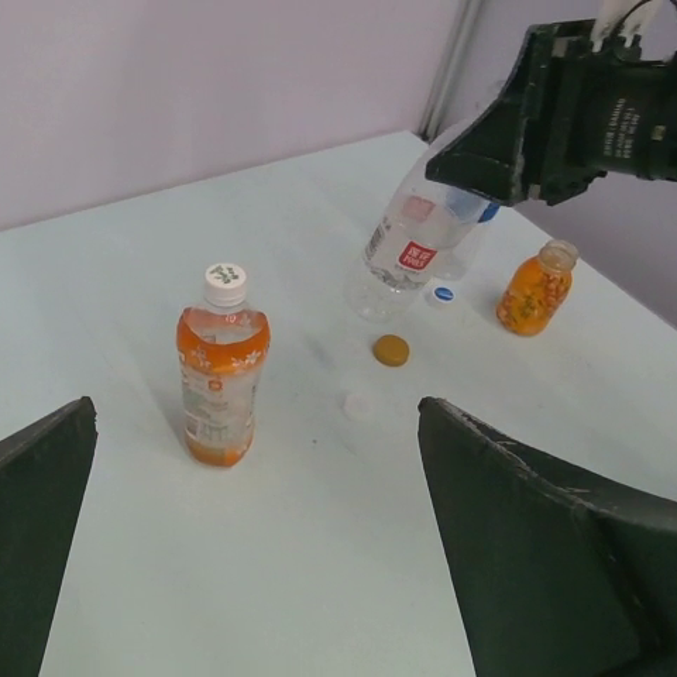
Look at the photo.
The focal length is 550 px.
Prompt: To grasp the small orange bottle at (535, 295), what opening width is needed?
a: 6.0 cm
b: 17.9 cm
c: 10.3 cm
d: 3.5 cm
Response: a: 6.0 cm

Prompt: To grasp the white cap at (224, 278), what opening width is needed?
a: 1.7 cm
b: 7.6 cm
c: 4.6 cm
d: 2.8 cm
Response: d: 2.8 cm

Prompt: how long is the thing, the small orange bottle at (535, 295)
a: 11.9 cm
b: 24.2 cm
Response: a: 11.9 cm

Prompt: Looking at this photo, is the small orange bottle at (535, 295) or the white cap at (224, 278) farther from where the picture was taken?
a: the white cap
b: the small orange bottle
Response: b: the small orange bottle

